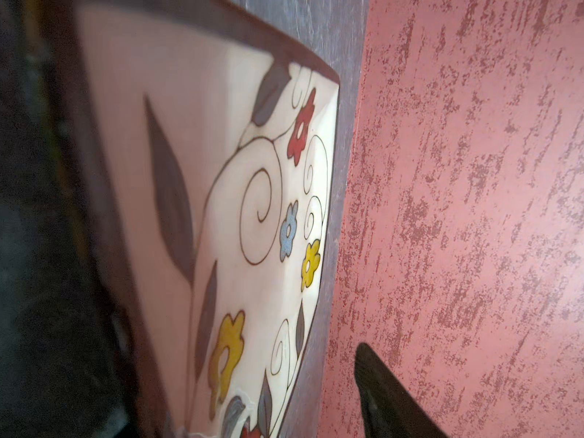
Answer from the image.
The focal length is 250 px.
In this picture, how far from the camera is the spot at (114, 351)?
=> Around 0.077 meters
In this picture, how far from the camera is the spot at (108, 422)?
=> Around 0.081 meters
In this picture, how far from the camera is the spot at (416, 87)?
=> Around 0.334 meters
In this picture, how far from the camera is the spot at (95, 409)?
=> Around 0.075 meters
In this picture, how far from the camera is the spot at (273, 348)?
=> Around 0.166 meters
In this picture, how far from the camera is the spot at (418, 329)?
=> Around 0.439 meters
